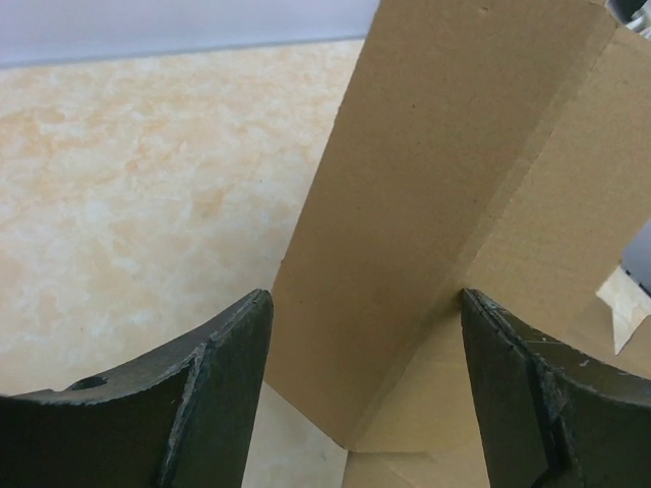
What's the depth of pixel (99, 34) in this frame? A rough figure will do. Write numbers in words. fifty-seven centimetres
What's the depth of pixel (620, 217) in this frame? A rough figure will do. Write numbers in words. fifteen centimetres
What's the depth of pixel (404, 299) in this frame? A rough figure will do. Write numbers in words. fifteen centimetres
